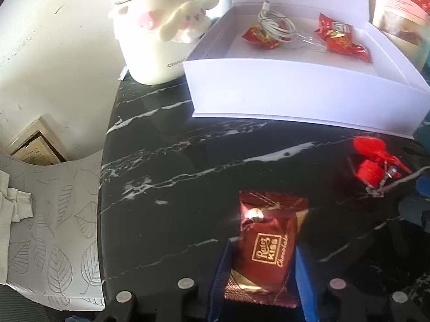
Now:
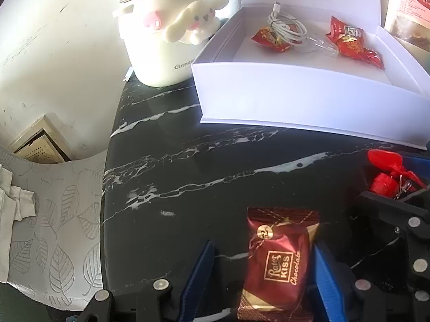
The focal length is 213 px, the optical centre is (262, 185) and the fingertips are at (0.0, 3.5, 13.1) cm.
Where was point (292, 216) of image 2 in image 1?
[282, 201]
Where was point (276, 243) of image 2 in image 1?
[265, 226]
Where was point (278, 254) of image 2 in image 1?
[267, 236]
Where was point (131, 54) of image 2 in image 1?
[125, 54]
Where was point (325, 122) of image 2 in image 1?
[312, 113]
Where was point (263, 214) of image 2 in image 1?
[255, 197]
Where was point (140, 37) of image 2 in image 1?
[134, 37]
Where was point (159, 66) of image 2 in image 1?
[152, 64]
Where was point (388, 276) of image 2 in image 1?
[376, 261]
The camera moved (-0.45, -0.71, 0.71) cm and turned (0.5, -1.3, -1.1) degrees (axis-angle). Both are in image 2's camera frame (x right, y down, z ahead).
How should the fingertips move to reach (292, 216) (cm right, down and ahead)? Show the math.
Same point in image 1: (282, 201)
Lens distortion: small
With the camera's turn undone = (282, 201) rotated by (-0.5, 1.3, 1.1) degrees = (287, 203)
Disparity in y = 203 - 216 = -13 px
Pixels from centre = 203 - 185 = 18 px
Depth = (focal length × move down - pixels from centre × move ahead) / disparity = (213 × (-0.71) - 18 × 0.71) / (-13) = (-151.23 - 12.78) / (-13) = -164.01 / (-13) = 12.6 cm
Right of the camera = (x - centre x) × depth / focal length = (292 - 262) × 12.6 / 213 = 1.8 cm
Down from the camera = (y - centre y) × depth / focal length = (216 - 185) × 12.6 / 213 = 1.8 cm
Offset = (right, down, depth) - fingertips = (1.8, 1.8, 12.6) - (0.0, 3.5, 13.1) = (1.8, -1.7, -0.5) cm
Between the fingers? maybe
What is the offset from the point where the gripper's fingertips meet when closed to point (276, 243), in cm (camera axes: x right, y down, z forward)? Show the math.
Same point in image 1: (265, 226)
Lens distortion: too large to triangulate
Depth by eye ≈ 11.1 cm
Right of the camera = (x - centre x) × depth / focal length = (276 - 262) × 11.1 / 213 = 0.7 cm
Down from the camera = (y - centre y) × depth / focal length = (243 - 185) × 11.1 / 213 = 3.0 cm
Offset = (right, down, depth) - fingertips = (0.7, 3.0, 11.1) - (0.0, 3.5, 13.1) = (0.7, -0.5, -2.0) cm
Between the fingers? yes
